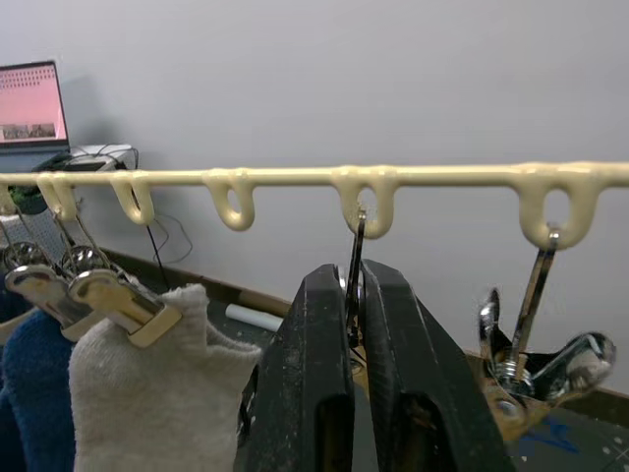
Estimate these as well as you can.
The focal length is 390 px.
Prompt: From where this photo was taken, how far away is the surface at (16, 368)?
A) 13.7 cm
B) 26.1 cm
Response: A

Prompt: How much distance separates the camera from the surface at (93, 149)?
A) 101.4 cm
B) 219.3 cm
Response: A

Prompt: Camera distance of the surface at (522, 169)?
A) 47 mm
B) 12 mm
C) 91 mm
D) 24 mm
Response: C

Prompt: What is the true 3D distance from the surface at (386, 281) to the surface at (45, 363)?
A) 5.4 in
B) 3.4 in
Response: A

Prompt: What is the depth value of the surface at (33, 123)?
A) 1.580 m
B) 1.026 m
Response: B

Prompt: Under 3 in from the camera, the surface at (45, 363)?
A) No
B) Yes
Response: A

